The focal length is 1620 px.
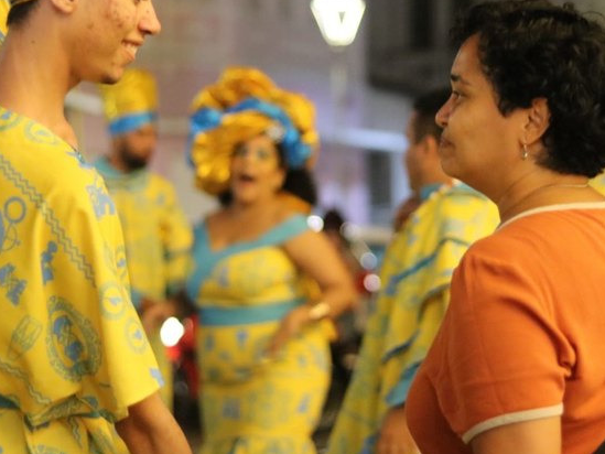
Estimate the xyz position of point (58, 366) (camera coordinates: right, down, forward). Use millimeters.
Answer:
(-444, 254, 2971)

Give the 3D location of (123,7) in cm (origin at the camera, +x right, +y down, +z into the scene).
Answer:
(-34, -42, 313)

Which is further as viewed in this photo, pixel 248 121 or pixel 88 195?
pixel 248 121

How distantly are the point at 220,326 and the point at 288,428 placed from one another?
0.53m

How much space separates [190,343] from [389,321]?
7.80m

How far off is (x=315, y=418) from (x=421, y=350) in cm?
229

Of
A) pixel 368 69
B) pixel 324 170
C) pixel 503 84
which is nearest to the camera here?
pixel 503 84

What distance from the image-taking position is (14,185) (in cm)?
301

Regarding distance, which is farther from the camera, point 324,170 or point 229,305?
point 324,170

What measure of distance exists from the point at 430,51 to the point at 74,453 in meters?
46.7

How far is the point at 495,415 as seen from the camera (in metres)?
2.68

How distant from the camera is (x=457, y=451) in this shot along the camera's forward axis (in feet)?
9.52

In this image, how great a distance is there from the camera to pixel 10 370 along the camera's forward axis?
118 inches

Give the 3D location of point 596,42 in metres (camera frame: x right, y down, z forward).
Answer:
(0.53, -0.33, 2.90)

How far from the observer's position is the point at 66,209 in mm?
2950

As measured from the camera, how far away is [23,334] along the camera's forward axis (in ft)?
9.74

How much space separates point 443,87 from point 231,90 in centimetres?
213

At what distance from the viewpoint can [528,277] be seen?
8.90 feet

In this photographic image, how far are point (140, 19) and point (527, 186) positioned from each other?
2.71 ft

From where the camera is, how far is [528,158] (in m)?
2.93

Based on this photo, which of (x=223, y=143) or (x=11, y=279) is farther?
(x=223, y=143)

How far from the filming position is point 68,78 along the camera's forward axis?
126 inches

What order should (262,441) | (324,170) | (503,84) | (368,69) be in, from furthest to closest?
1. (368,69)
2. (324,170)
3. (262,441)
4. (503,84)
